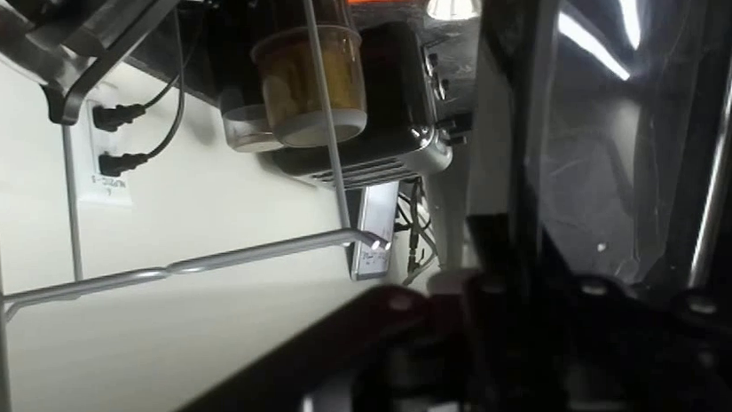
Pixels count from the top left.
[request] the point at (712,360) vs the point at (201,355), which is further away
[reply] point at (201,355)
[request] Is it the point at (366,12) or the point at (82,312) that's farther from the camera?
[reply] point at (366,12)
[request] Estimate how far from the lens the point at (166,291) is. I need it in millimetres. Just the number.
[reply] 768
